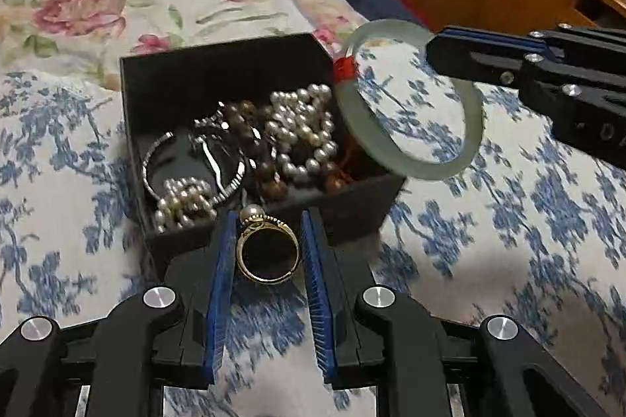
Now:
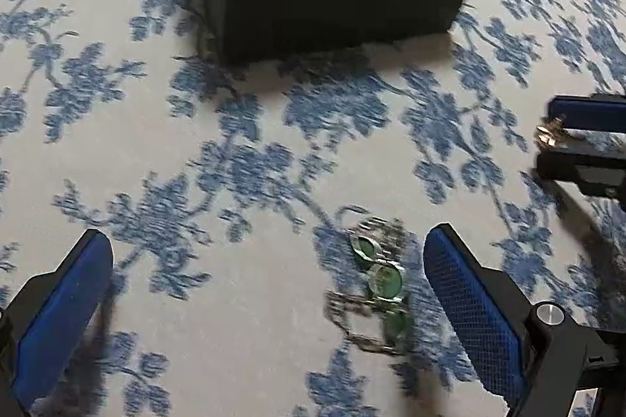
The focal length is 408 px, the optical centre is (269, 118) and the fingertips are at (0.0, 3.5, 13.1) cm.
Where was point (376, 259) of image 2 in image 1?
out of view
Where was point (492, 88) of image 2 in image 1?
[414, 290]
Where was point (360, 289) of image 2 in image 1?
out of view
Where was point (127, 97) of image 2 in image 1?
[82, 312]
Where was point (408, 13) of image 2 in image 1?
[332, 230]
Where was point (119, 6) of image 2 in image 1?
[73, 211]
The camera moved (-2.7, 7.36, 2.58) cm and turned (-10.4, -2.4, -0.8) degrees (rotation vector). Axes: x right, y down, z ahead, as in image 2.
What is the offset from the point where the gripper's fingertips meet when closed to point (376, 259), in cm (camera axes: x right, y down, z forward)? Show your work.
Same point in image 1: out of view, so can't triangulate
Estimated depth: about 13.2 cm
Right of the camera: about 3.7 cm
Down from the camera: about 4.9 cm
Offset = (right, down, depth) - fingertips = (3.7, 4.9, 13.2) - (0.0, 3.5, 13.1) = (3.7, 1.4, 0.1) cm
Between the fingers? maybe
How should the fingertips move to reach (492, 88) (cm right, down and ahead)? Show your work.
Same point in image 1: (414, 290)
Lens distortion: too large to triangulate
Estimated depth: about 18.6 cm
Right of the camera: about 11.4 cm
Down from the camera: about -1.6 cm
Offset = (right, down, depth) - fingertips = (11.4, -1.6, 18.6) - (0.0, 3.5, 13.1) = (11.4, -5.1, 5.5) cm
Between the fingers? no
